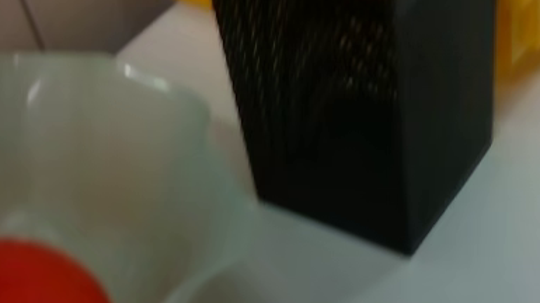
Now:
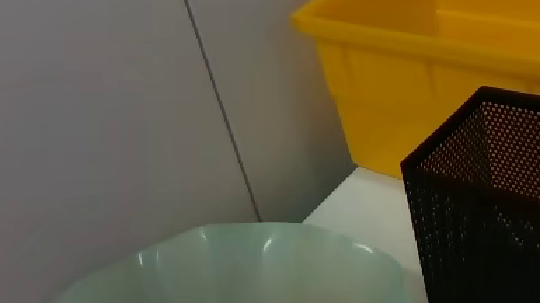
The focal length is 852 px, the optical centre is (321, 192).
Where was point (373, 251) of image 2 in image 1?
[171, 85]
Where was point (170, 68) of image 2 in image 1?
out of view
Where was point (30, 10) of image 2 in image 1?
out of view
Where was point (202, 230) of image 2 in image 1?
out of view
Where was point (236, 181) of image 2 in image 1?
[9, 9]
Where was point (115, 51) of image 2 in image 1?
out of view
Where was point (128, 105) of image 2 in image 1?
out of view
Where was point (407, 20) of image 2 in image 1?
out of view
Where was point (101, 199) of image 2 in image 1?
out of view
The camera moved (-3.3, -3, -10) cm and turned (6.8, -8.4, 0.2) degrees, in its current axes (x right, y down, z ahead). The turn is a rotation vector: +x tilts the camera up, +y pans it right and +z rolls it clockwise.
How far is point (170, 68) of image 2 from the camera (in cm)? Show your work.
Same point in image 1: out of view, so can't triangulate
Estimated depth ≈ 47.6 cm
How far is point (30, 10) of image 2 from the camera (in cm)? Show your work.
Same point in image 1: out of view, so can't triangulate
Estimated depth ≈ 40.1 cm
